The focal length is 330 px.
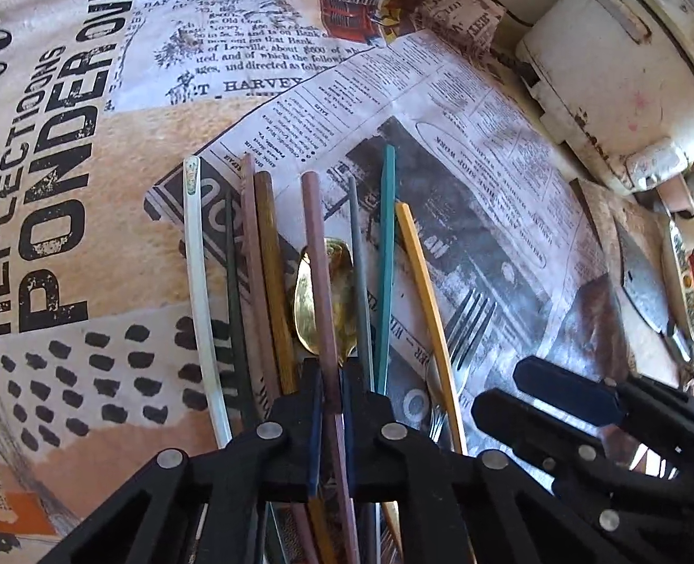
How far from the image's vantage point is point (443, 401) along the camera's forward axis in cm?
14.8

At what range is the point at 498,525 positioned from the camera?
0.155 feet

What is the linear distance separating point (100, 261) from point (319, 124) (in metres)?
0.132

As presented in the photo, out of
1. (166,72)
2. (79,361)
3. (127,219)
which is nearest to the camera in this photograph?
(79,361)

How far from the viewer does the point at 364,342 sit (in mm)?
135

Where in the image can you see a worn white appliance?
[623,79]

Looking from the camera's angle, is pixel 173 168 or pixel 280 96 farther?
pixel 280 96

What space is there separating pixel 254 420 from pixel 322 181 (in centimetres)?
11.4

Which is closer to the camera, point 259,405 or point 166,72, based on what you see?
point 259,405

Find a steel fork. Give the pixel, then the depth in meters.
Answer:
(468,327), 0.164 meters

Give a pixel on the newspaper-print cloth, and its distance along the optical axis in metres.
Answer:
(69, 380), 0.092 metres

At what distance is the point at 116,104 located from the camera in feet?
0.411

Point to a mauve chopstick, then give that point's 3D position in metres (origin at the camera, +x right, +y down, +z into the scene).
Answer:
[316,242], at (-0.011, -0.014, 0.113)

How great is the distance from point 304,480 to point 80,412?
0.102 m

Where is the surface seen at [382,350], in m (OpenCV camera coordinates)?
(0.015, 0.030, 0.139)

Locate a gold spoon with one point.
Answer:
(306, 302)

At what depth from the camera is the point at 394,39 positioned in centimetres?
22.1

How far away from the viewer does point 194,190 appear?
12.8 cm

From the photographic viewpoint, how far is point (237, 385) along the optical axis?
0.118 m

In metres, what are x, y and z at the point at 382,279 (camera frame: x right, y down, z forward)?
(0.016, -0.001, 0.148)

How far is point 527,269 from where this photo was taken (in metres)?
0.195

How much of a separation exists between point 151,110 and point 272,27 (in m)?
0.117
